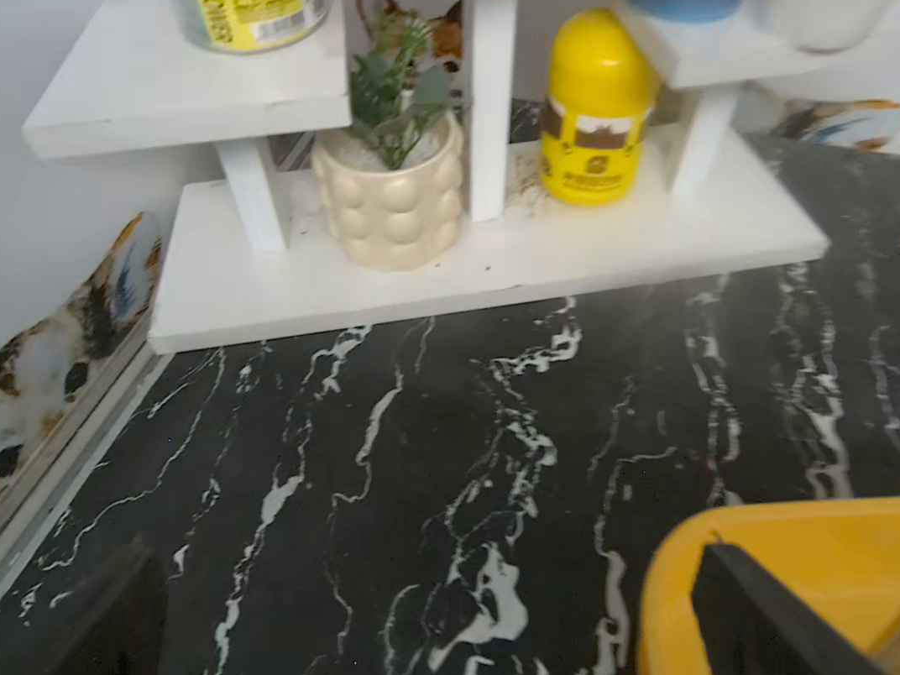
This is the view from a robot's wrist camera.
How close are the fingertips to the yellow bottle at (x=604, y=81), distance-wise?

12.3 in

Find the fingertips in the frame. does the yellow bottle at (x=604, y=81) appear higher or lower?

higher

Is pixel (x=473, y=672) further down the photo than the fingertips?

yes

